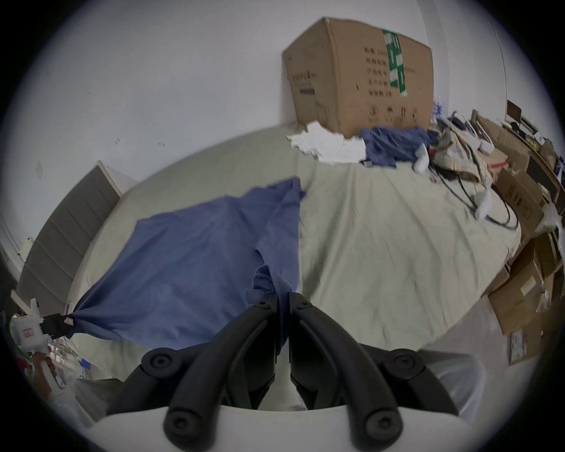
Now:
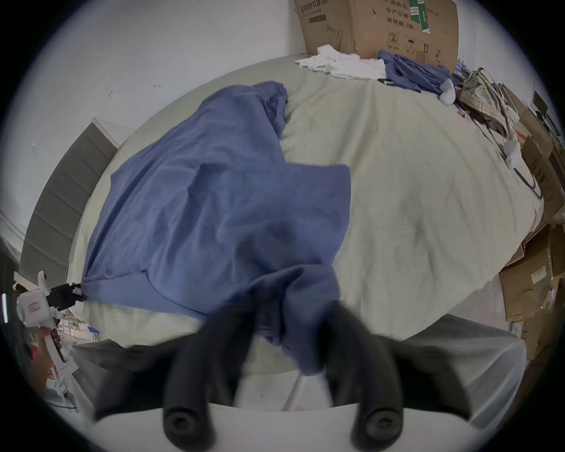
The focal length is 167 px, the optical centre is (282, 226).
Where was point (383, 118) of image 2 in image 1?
[359, 215]
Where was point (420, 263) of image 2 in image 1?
[376, 336]
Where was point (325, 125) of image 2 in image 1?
[312, 229]
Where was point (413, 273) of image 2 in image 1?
[370, 342]
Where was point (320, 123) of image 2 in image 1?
[309, 227]
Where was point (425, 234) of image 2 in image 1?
[381, 316]
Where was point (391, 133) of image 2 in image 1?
[363, 232]
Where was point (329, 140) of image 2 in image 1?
[315, 245]
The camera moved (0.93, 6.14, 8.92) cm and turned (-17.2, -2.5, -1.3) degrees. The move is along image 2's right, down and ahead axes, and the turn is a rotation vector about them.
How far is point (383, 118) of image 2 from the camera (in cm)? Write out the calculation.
Same point in image 1: (359, 215)
Lens distortion: too large to triangulate
Depth ~ 19.7 cm
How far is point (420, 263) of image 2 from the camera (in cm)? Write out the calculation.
Same point in image 1: (376, 336)
Lens distortion: too large to triangulate
Depth ~ 11.3 cm
